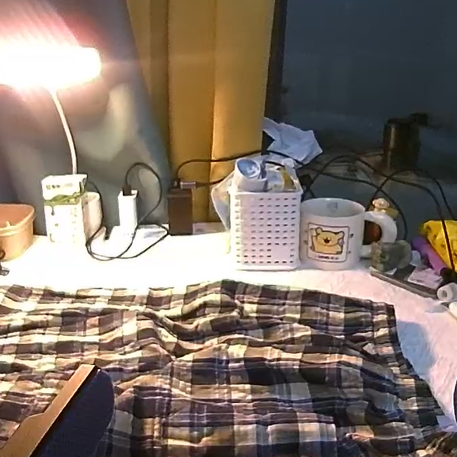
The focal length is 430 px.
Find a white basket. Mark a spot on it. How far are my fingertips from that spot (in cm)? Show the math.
Where the fingertips would meet: pixel (287, 367), depth ≈ 12.9 cm
White basket: pixel (262, 220), depth ≈ 57.8 cm
Forward = object depth - fingertip depth = 57.8 - 12.9 = 44.9 cm
Right of the fingertips ≈ -3.1 cm
Down from the fingertips ≈ -7.4 cm
Distance = √(forward² + right² + down²) = √(44.9² + (-3.1)² + (-7.4)²) = 45.6 cm
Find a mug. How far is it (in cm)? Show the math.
Position in the image: (332, 223)
Edges: (300, 233), (362, 233)
Apparent size = 362 - 300 = 62 px
Actual size ≈ 8.8 cm
Distance from the camera = focal length · actual size / apparent size = 430 · 8.8 / 62 = 61.0 cm
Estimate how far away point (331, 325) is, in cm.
44.6
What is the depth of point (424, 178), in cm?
86.3
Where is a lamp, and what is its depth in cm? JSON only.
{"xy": [20, 65], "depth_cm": 45.3}
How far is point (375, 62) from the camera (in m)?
0.739
